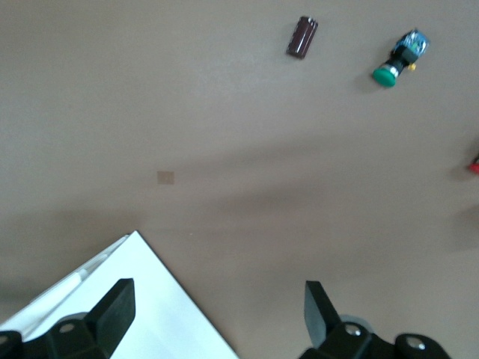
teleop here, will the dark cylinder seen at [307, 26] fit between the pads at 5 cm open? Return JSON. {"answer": true}
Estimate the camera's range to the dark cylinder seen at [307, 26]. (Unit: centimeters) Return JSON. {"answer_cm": 42.1}
